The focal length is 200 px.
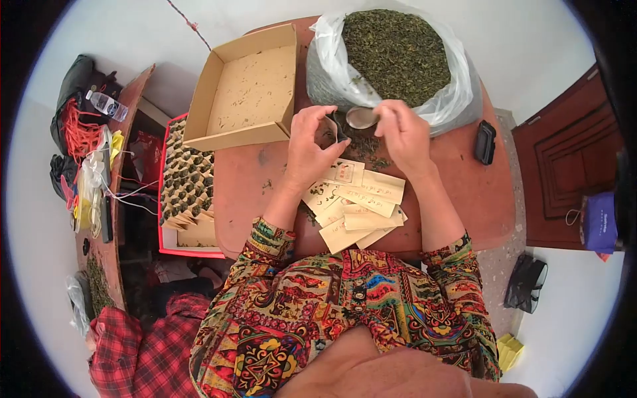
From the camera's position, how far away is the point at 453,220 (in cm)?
29.7

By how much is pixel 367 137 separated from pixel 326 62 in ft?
0.575

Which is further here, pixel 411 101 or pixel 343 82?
pixel 411 101

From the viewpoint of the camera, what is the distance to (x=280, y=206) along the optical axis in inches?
13.70

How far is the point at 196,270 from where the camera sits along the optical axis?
42.66 inches

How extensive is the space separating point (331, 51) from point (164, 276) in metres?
1.255

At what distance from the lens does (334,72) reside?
0.975 ft

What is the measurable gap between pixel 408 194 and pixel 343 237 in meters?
0.157

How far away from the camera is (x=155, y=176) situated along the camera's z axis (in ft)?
2.588

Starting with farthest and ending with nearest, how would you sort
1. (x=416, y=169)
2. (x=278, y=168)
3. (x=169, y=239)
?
(x=169, y=239)
(x=278, y=168)
(x=416, y=169)

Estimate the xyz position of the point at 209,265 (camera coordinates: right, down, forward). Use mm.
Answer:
(-700, 437, 1125)

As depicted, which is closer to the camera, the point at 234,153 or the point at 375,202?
the point at 375,202

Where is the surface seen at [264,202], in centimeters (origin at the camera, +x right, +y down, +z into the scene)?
(-12.1, 1.0, 44.3)

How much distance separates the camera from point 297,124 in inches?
12.43

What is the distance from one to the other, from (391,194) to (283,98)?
0.334 m

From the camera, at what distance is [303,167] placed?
0.321 metres

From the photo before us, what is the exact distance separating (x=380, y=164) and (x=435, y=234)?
0.174m

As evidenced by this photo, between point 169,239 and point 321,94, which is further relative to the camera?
point 169,239

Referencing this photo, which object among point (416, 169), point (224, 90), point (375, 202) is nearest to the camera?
point (416, 169)

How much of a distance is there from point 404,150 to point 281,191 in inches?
8.31

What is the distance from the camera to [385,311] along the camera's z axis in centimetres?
21.3

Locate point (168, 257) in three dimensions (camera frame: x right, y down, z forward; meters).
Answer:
(-0.893, 0.356, 0.928)

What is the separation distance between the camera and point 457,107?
0.944 ft
